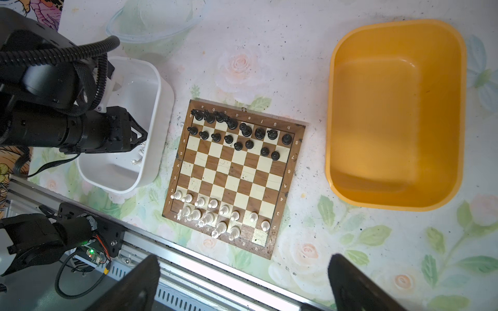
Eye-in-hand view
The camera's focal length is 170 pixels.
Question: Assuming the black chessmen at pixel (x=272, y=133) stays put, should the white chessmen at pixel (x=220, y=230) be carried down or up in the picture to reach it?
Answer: up

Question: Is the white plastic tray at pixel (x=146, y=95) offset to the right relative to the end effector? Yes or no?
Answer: No

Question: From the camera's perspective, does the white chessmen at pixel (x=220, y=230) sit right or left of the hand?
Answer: left

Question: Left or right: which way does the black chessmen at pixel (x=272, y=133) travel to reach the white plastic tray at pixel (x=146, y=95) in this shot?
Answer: left

